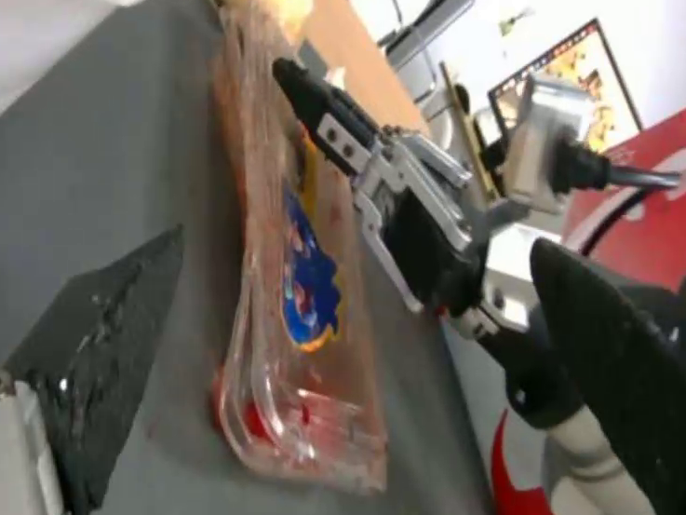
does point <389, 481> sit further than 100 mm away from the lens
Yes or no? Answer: yes
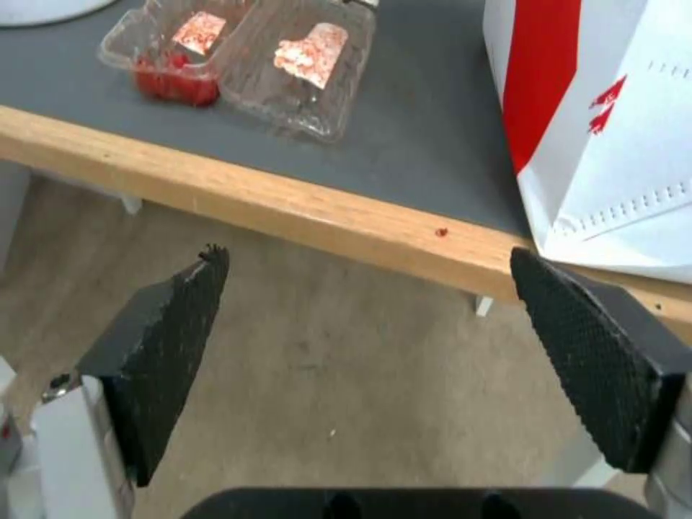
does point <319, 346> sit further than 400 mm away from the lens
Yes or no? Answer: yes
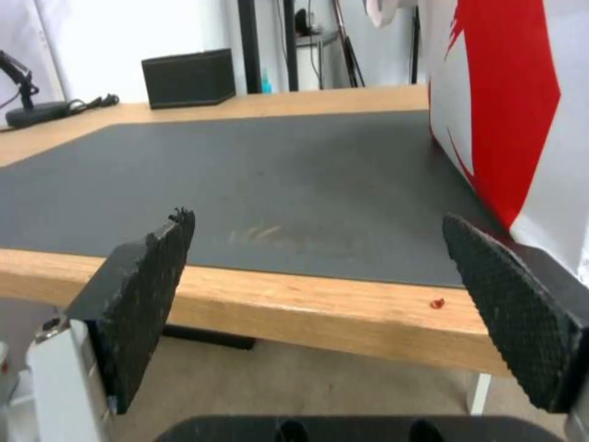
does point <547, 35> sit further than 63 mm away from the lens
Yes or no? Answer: yes
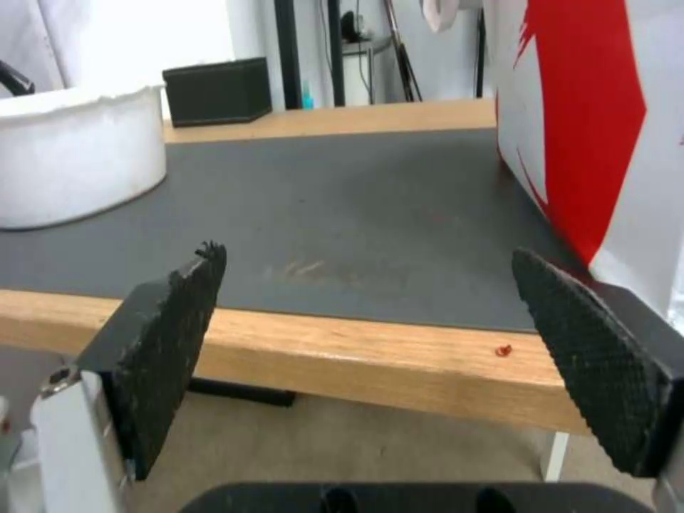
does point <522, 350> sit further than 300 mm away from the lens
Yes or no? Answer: no
